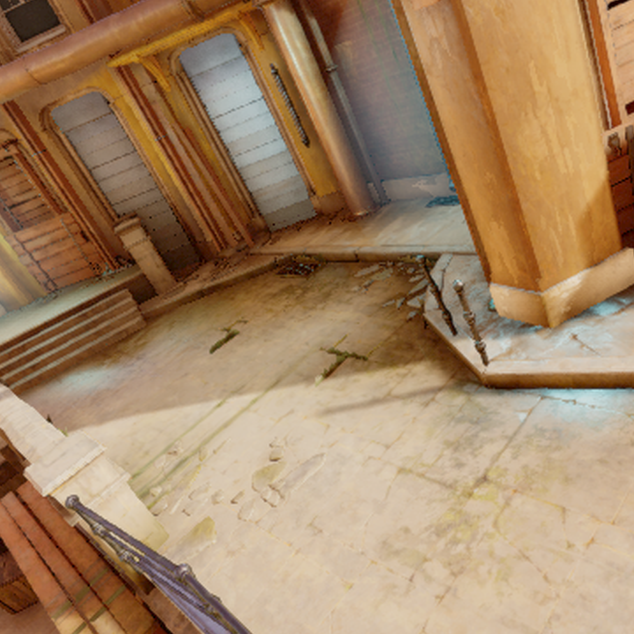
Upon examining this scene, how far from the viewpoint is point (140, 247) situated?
39.9 feet

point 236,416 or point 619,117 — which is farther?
point 236,416

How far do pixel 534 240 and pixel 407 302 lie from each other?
270cm

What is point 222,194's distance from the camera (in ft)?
39.6

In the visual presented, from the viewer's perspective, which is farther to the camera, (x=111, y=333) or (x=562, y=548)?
(x=111, y=333)

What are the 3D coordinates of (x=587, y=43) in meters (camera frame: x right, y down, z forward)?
(2.50, -2.54, 4.83)

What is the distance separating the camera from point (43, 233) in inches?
534

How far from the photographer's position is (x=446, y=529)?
13.7ft

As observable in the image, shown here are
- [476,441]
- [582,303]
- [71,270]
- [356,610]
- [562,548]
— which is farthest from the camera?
[71,270]

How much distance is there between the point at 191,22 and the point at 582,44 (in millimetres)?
7977

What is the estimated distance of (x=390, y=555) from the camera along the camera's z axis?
4219 millimetres

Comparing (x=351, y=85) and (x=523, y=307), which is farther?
(x=351, y=85)

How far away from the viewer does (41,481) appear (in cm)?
507

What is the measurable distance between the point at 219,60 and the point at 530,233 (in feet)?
27.8

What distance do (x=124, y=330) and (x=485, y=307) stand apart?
7.60 m

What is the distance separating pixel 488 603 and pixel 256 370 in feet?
15.9

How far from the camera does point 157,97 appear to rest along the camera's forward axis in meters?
11.5

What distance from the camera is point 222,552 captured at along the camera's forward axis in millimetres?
5133

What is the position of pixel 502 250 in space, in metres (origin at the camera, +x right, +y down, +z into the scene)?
(1.87, -0.66, 5.38)

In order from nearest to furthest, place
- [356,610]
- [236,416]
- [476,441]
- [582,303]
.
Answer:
[356,610]
[476,441]
[582,303]
[236,416]

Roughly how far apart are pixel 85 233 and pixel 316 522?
10583 millimetres

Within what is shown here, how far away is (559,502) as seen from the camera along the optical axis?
387cm

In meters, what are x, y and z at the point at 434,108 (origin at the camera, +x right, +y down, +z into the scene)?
(1.15, -2.02, 5.30)
